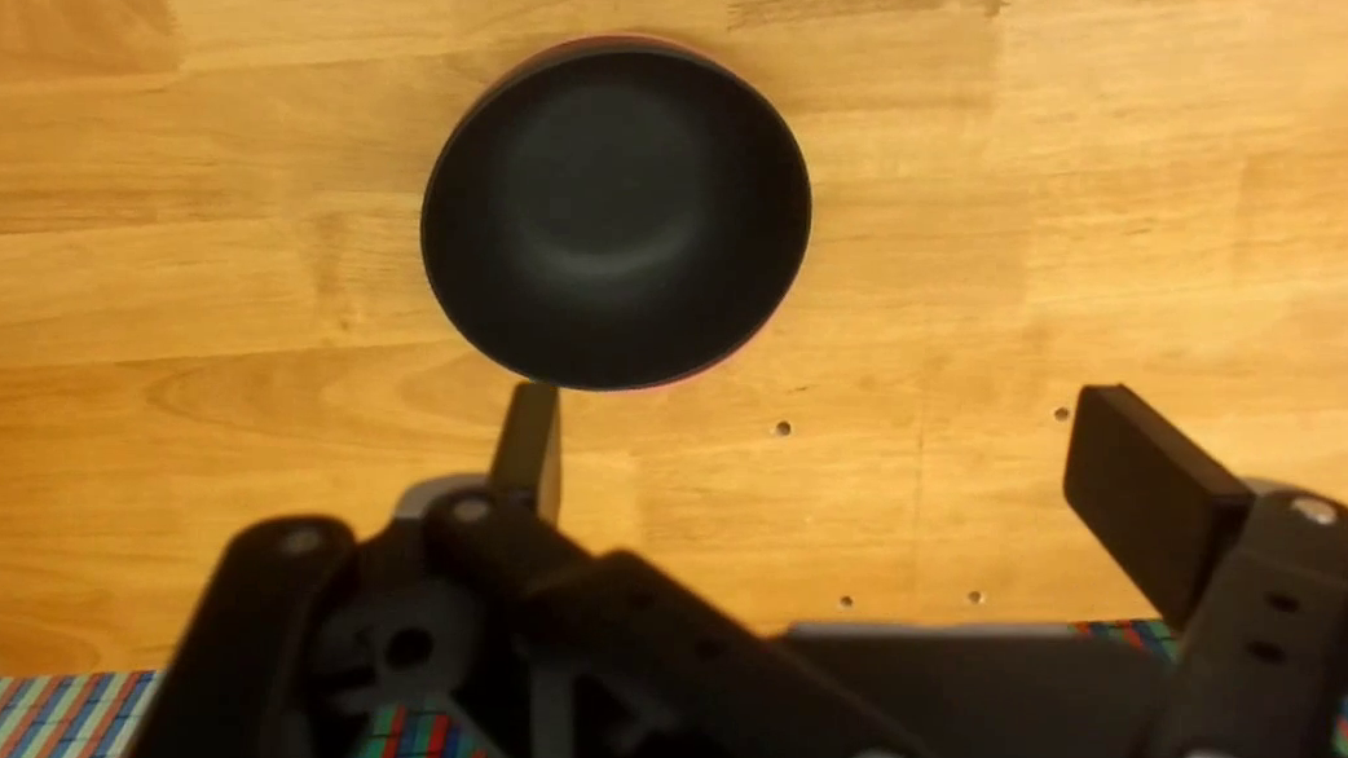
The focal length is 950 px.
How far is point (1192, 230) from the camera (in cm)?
51.1
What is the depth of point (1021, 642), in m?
0.095
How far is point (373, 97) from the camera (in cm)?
48.2
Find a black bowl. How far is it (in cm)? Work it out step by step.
Pixel: (617, 193)
Endpoints: (451, 136), (779, 299)
Size in the image = √((779 - 451)² + (299 - 136)²) = 366 px
True size ≈ 17.4 cm
Depth = focal length × true size / size in the image = 950 × 17.4 / 366 = 45.2 cm
